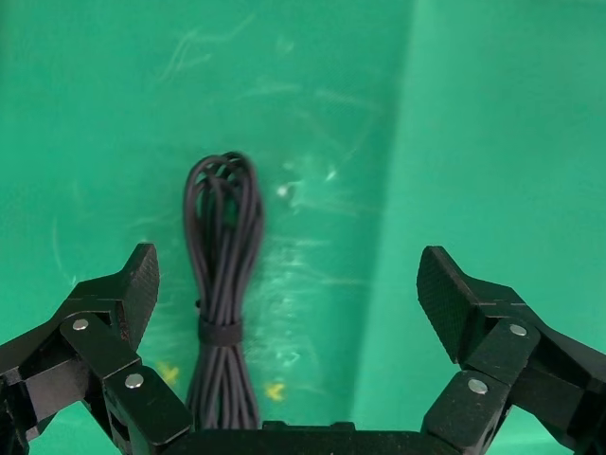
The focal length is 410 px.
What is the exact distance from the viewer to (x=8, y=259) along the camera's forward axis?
235mm

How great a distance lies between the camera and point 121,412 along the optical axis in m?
0.08

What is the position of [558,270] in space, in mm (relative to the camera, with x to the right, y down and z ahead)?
(135, 23, 230)

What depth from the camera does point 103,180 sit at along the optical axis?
0.748 ft

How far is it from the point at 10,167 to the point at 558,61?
0.30m

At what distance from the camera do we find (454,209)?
0.23 metres

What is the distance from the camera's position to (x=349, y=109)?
22.1cm

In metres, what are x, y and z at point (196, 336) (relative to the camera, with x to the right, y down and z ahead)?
(-0.063, 0.065, 0.239)

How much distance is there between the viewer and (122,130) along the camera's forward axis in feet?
0.74

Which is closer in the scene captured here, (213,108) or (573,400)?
(573,400)

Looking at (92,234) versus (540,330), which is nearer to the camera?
(540,330)

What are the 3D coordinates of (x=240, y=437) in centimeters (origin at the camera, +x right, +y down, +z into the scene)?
(-1.1, 3.6, 7.0)

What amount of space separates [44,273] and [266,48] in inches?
7.28

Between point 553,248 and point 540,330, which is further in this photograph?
point 553,248

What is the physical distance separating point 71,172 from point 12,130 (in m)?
0.04

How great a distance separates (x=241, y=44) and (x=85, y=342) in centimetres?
17.7

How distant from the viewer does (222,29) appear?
0.711 ft

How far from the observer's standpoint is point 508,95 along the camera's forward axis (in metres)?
0.22

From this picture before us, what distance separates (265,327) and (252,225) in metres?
0.06

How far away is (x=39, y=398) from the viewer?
0.09 meters

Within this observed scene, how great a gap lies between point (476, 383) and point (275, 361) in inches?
6.60
